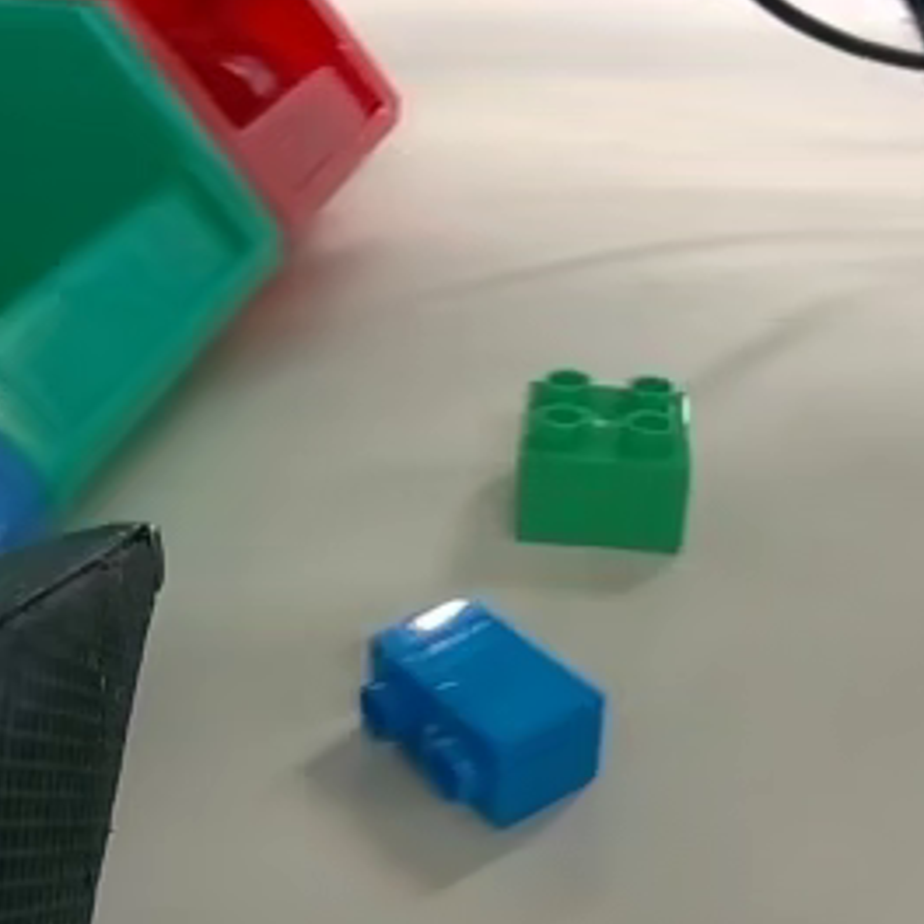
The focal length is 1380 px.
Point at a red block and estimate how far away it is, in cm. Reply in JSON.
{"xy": [236, 26], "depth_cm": 39.2}
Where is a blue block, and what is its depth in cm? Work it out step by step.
Location: (502, 726)
Endpoints: (374, 636), (580, 787)
Apparent span = √((580 − 374)² + (787 − 636)²) = 255 px
Real span ≈ 3.8 cm
Distance = focal length × real span ÷ apparent span = 1380 × 3.8 ÷ 255 = 20.6 cm
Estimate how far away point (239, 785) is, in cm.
20.4
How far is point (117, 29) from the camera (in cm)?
28.4
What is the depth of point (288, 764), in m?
0.208
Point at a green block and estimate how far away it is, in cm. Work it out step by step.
Location: (603, 481)
Endpoints: (518, 454), (689, 468)
Apparent span = √((689 − 518)² + (468 − 454)²) = 172 px
Real span ≈ 3.2 cm
Distance = focal length × real span ÷ apparent span = 1380 × 3.2 ÷ 172 = 25.7 cm
